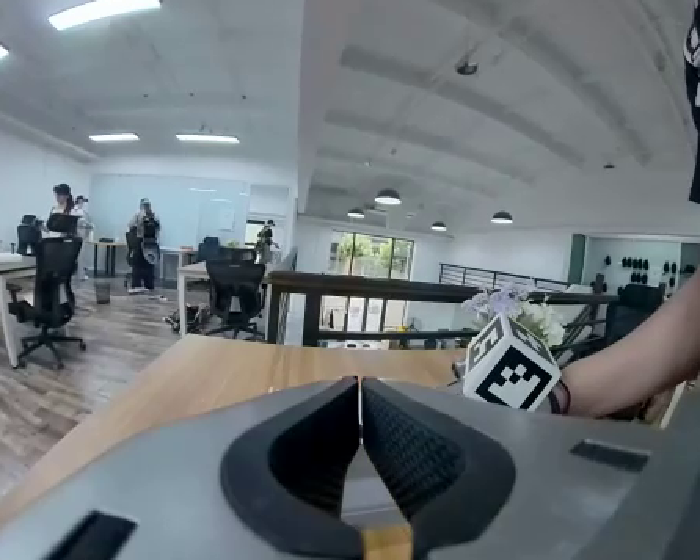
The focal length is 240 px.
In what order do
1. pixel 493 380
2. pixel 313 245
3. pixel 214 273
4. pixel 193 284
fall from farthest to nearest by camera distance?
pixel 313 245, pixel 193 284, pixel 214 273, pixel 493 380

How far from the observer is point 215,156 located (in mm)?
4544

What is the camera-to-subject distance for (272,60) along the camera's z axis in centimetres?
259.8

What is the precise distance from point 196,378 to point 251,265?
153.0cm

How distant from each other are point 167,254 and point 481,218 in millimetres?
8123

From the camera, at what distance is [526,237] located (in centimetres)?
552.3

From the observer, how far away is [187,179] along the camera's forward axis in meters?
4.493

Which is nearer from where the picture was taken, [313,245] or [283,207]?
[283,207]

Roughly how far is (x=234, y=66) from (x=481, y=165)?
5399 mm

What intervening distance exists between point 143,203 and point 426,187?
687.6 cm

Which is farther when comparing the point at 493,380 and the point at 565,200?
the point at 565,200

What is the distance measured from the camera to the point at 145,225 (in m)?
3.716

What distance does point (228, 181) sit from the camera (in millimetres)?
4722

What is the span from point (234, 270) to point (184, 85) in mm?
3968

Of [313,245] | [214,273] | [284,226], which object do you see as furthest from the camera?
[313,245]

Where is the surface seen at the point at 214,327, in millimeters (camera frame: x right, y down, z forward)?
(-1652, 587, 2681)

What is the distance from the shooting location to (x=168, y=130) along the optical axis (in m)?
4.074

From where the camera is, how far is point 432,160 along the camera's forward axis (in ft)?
16.781

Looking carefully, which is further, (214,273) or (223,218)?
(223,218)

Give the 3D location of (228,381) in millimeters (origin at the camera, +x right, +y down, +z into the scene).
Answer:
(-325, 275, 579)

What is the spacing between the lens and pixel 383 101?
335.4 centimetres

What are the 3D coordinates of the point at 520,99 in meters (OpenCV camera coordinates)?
(2.670, -2.819, 2.621)

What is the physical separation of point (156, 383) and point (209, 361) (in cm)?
17.9
